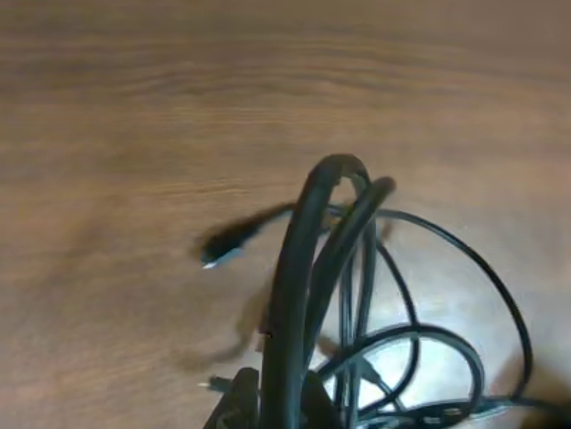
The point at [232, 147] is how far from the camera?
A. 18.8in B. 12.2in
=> B
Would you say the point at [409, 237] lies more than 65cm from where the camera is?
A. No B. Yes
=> A
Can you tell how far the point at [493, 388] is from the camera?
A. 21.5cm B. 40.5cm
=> B
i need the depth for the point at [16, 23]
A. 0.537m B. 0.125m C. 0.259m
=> C
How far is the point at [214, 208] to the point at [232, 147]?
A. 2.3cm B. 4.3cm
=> B
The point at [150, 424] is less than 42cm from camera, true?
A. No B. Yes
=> B
